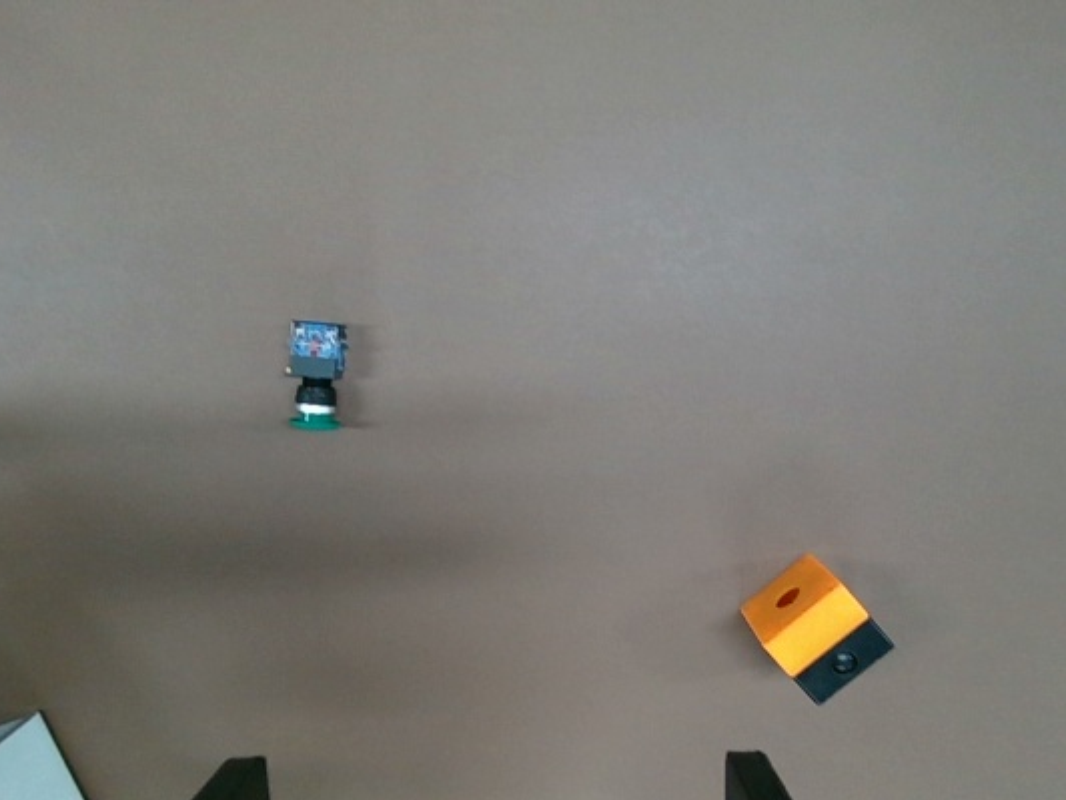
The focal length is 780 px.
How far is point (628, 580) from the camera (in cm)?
62.9
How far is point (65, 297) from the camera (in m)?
0.58
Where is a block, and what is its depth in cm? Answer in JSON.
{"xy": [818, 632], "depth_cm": 55.4}
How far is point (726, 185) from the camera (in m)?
0.56
